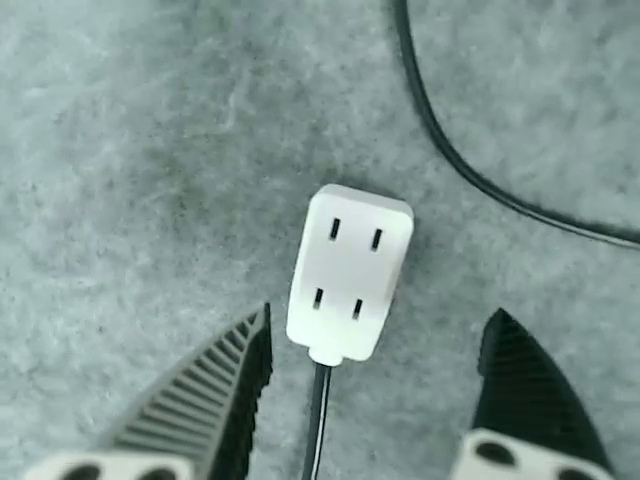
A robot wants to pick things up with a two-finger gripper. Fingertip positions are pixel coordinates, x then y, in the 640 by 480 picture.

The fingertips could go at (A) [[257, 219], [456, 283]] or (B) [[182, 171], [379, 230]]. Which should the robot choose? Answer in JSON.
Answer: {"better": "A", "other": "finger_hits_object"}

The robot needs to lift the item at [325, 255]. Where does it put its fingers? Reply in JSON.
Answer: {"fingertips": [[272, 251], [428, 295]]}

